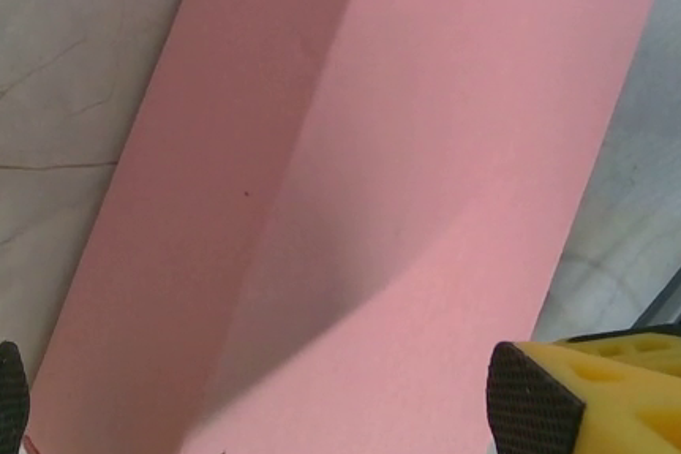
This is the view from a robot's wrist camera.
The pink paper box at (362, 147) lies to the gripper's right.
